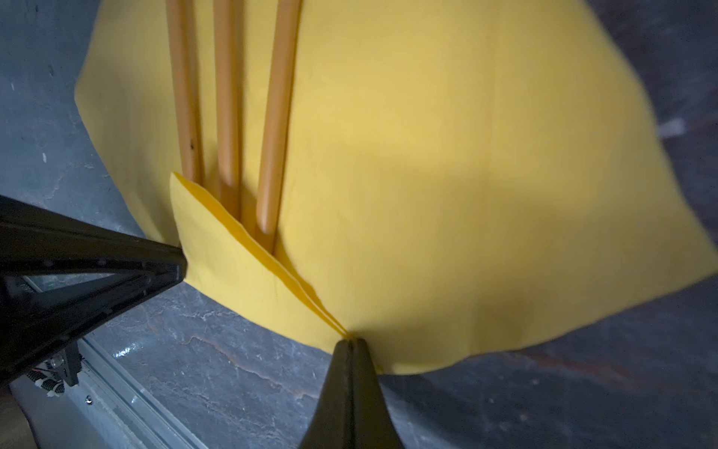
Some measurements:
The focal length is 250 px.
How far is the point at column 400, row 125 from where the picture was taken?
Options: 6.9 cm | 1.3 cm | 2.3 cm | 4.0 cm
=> 6.9 cm
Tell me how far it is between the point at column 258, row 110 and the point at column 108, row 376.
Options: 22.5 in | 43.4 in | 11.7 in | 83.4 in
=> 11.7 in
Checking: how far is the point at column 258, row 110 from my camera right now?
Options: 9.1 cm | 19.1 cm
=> 9.1 cm
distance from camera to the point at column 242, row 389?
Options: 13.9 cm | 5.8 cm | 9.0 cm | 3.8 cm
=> 13.9 cm
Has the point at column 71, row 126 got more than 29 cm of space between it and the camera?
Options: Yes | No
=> No
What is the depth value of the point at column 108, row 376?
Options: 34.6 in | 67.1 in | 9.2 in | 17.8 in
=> 9.2 in
